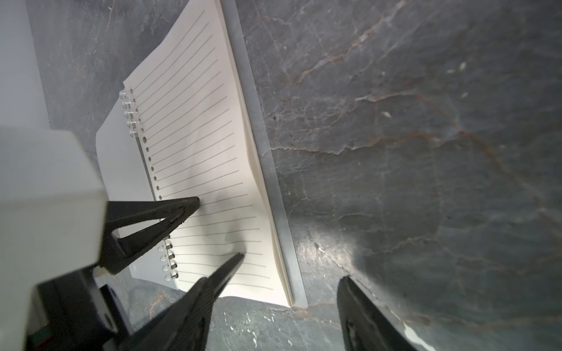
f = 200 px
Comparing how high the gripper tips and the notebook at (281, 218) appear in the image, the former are lower.
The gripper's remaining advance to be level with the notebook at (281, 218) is 4.1 cm.
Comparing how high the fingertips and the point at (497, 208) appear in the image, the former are lower.
